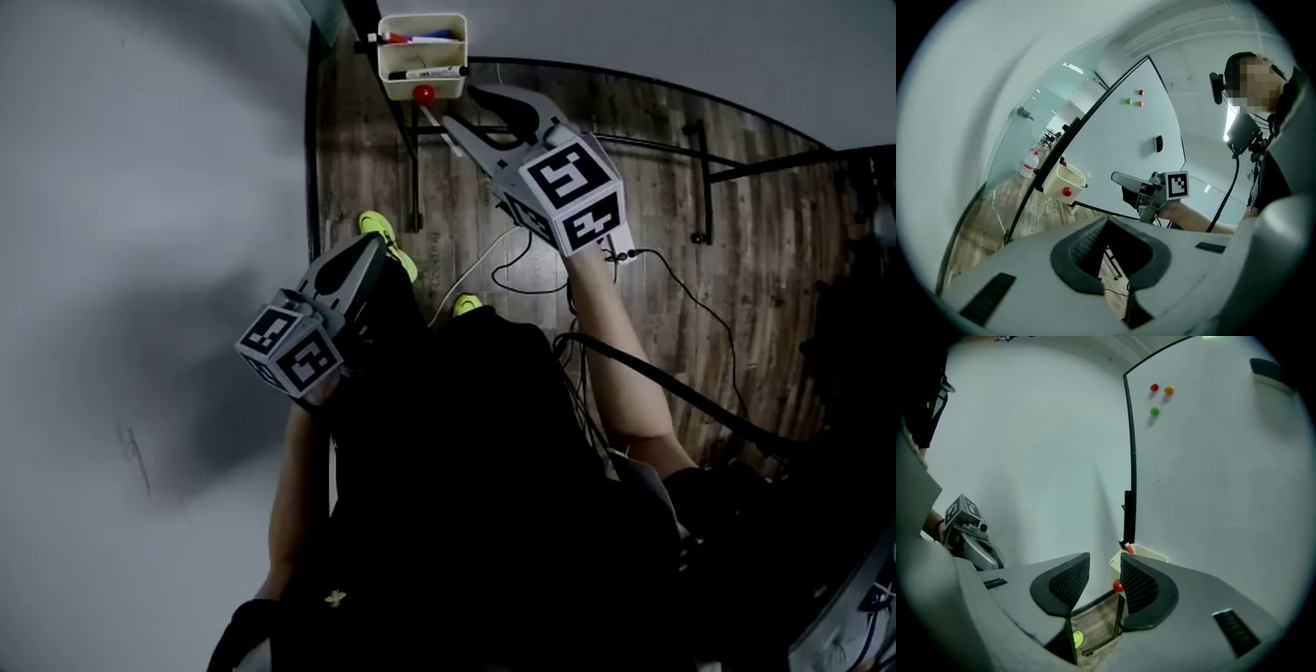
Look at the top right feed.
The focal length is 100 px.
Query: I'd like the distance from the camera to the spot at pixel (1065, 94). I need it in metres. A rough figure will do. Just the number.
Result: 1.22
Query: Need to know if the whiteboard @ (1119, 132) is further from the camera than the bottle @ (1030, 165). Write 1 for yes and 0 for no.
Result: 0
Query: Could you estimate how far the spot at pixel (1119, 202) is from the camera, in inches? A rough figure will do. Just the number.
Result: 25
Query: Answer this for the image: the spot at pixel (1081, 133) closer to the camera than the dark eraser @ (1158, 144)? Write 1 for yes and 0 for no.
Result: 1
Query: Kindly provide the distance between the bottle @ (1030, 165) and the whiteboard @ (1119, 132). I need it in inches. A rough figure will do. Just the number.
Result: 71
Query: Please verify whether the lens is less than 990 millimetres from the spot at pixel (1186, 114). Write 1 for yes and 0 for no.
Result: 0
